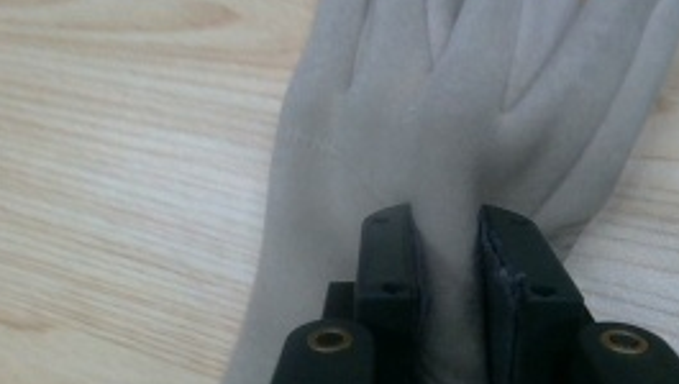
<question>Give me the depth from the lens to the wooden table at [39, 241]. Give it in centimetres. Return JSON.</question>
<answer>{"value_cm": 13.4}</answer>
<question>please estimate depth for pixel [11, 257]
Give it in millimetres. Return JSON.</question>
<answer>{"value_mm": 133}</answer>
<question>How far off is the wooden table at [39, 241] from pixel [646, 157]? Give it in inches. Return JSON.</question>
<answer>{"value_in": 5.5}</answer>
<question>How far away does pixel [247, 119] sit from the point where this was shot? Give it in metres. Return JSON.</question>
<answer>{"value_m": 0.145}</answer>
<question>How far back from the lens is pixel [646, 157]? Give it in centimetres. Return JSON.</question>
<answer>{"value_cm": 12.1}</answer>
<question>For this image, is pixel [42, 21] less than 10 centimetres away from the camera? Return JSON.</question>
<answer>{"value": false}</answer>
